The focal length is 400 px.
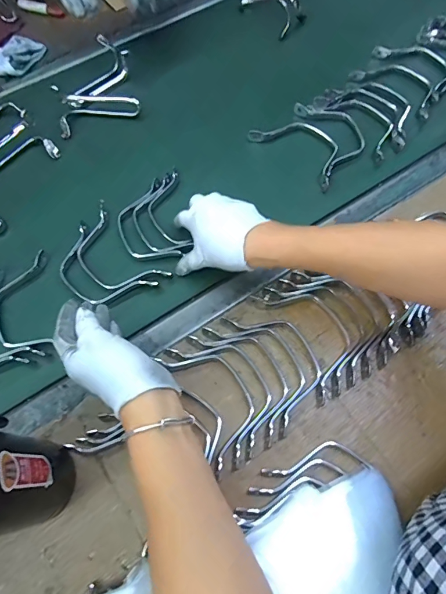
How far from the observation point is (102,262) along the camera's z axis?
503 mm

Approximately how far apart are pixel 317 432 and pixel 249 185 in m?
0.34

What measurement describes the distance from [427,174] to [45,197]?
536 mm

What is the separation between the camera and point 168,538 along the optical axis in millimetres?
285

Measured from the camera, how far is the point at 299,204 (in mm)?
539

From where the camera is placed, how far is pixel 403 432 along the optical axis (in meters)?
0.42

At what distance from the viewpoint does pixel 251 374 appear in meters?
0.44

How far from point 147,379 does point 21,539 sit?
0.725ft

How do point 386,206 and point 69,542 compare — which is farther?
point 386,206

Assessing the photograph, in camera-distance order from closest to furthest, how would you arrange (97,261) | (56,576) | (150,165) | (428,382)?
1. (56,576)
2. (428,382)
3. (97,261)
4. (150,165)

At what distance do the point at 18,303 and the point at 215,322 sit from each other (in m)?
0.24

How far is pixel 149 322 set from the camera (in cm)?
47.5

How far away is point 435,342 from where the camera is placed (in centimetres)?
46.0

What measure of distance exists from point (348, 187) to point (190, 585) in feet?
1.59

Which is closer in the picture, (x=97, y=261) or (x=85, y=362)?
(x=85, y=362)

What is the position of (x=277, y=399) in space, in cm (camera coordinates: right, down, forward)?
(5.9, 11.0, 42.9)

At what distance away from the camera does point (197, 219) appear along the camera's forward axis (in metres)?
0.47

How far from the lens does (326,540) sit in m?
0.34

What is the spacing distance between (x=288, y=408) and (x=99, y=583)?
24.0cm

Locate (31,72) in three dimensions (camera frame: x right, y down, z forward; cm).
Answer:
(-33.1, -38.9, 69.2)

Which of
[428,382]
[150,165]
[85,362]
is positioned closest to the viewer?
[85,362]

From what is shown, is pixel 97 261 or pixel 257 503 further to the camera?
pixel 97 261

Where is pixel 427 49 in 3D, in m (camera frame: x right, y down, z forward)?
(0.337, -0.409, 0.660)
